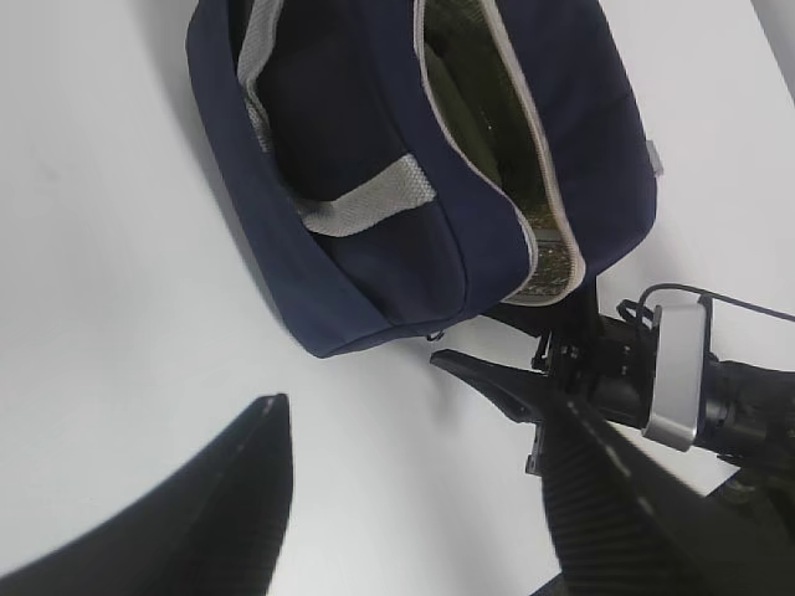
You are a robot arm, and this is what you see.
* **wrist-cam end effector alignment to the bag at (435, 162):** right by 1 cm, then up by 3 cm
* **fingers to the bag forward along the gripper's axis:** 15 cm
